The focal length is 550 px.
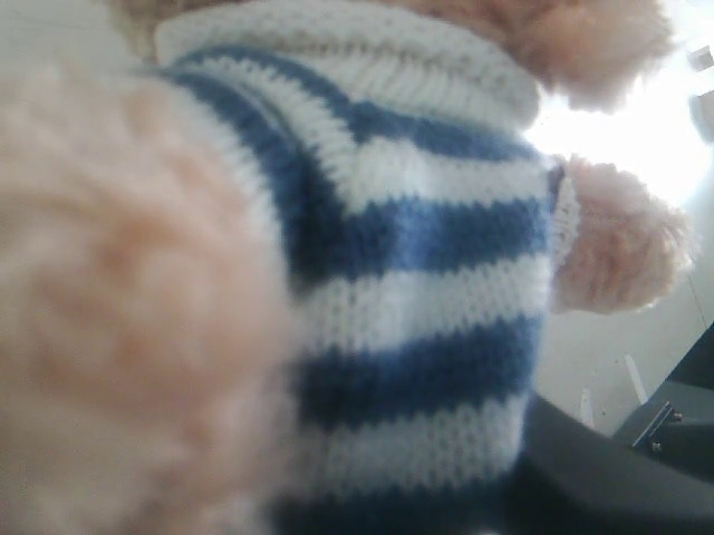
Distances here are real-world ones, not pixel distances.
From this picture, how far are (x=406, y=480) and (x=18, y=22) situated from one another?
280mm

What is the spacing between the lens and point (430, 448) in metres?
0.070

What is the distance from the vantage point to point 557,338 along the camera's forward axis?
0.497 meters

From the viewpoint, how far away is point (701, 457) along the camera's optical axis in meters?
0.453

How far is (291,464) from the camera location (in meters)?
0.071

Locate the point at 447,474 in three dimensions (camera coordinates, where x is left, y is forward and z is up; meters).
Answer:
(-0.012, 0.070, -0.029)

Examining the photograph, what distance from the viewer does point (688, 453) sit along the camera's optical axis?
18.29 inches

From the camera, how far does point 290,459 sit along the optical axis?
0.233 ft

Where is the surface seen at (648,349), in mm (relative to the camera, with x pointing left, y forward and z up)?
(-329, 621, -120)

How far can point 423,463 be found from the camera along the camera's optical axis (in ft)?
0.231

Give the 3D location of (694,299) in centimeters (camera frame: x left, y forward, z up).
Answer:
(-47.3, 77.4, -7.9)

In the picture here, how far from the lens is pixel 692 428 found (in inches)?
18.97

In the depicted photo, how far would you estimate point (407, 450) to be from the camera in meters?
0.070
